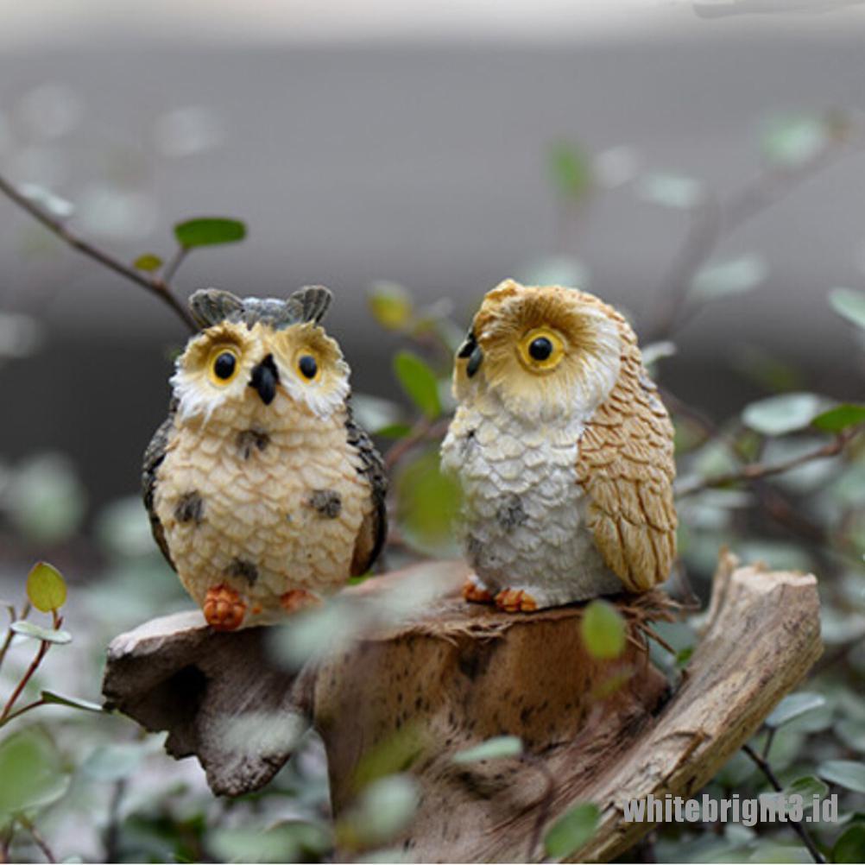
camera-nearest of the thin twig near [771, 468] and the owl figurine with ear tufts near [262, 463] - the owl figurine with ear tufts
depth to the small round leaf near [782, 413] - 264 mm
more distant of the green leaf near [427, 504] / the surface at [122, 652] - the surface at [122, 652]
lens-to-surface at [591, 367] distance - 224 mm
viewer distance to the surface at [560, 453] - 221 mm
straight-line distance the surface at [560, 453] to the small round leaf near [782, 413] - 54 mm
